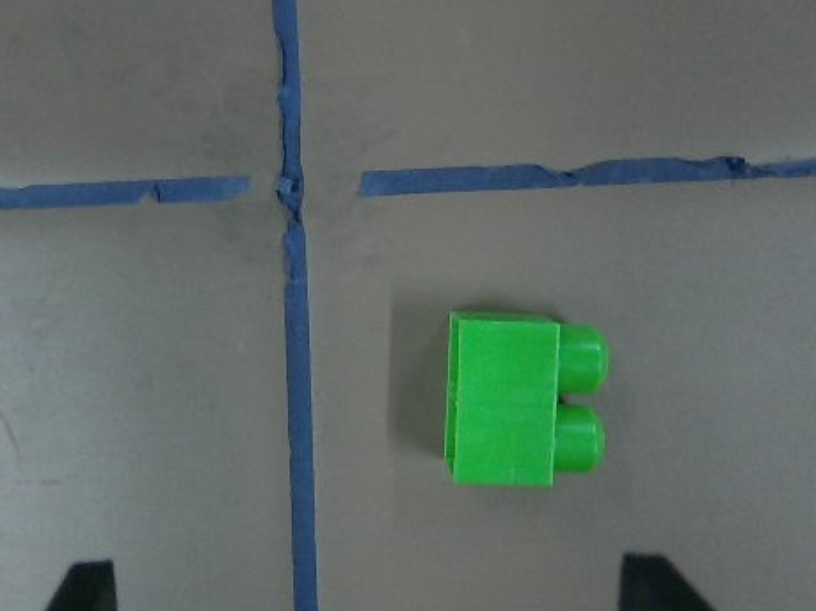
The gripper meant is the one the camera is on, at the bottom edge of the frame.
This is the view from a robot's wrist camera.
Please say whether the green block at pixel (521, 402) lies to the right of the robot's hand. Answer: Yes.
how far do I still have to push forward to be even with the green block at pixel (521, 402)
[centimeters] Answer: 15.1 cm.
